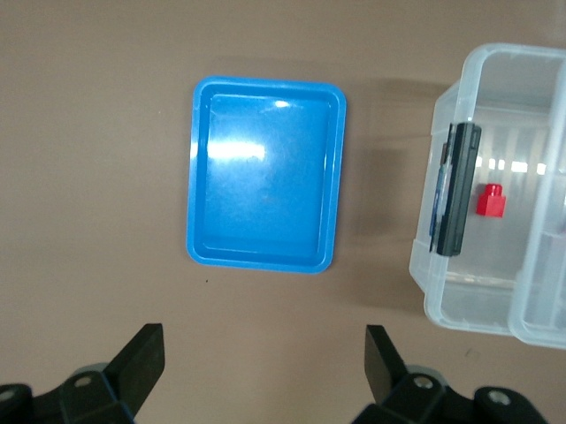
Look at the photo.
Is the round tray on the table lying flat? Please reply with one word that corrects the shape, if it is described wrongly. Rectangular
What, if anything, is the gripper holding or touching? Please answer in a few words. Nothing at all
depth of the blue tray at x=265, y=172 Approx. 62.6 cm
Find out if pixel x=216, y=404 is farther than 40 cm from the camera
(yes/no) Yes
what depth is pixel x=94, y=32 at Approx. 60.8 cm
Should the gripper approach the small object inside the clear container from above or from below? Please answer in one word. Above
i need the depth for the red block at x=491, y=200 Approx. 58.8 cm
